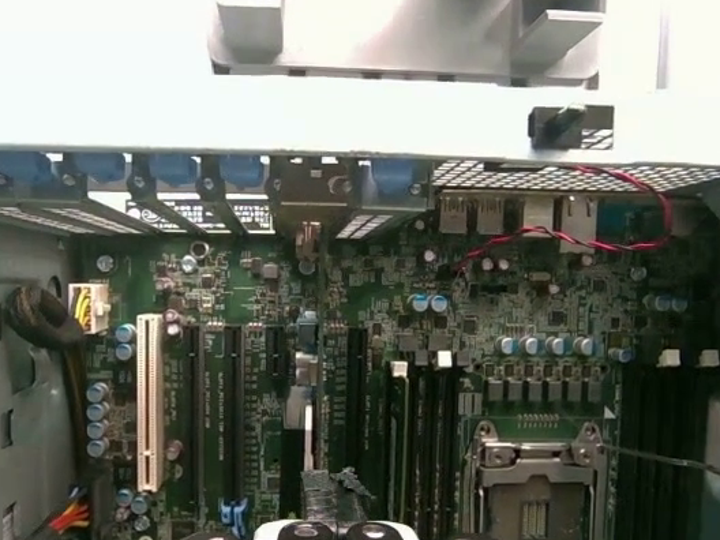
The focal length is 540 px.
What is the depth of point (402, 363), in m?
0.252
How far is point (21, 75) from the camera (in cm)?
11.4
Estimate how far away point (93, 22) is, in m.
0.273
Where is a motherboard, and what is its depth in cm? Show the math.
Position in the image: (401, 363)
Endpoints: (87, 374), (620, 388)
Size in the image = √((620 − 87)² + (388 − 374)²) = 533 px
Actual size ≈ 27.3 cm
Distance from the camera = focal length × actual size ÷ size in the image = 540 × 27.3 ÷ 533 = 27.7 cm
